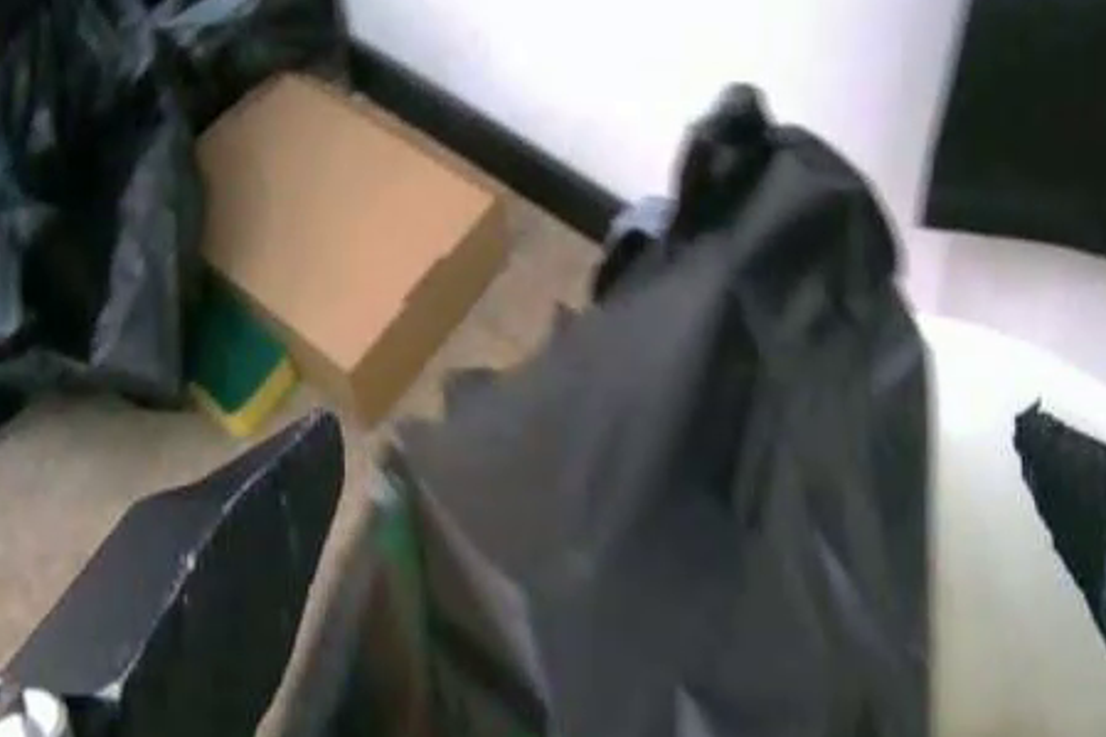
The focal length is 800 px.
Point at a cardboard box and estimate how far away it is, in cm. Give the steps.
Pixel: (358, 242)
Edges: (205, 133), (454, 327)
Apparent span = sqrt((454 - 205)^2 + (327 - 133)^2) = 316 px
Actual span: about 28.9 cm
Distance = focal length * actual span / apparent span = 800 * 28.9 / 316 = 73.2 cm
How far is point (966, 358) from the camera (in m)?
0.33
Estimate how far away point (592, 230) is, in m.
0.75
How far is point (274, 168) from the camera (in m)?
0.74
